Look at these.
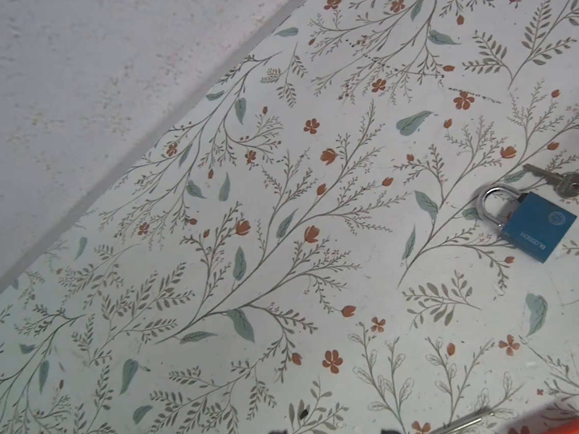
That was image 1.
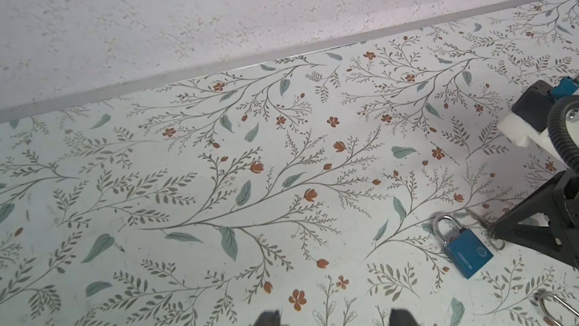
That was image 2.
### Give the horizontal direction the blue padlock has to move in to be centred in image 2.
left

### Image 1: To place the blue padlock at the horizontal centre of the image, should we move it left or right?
left

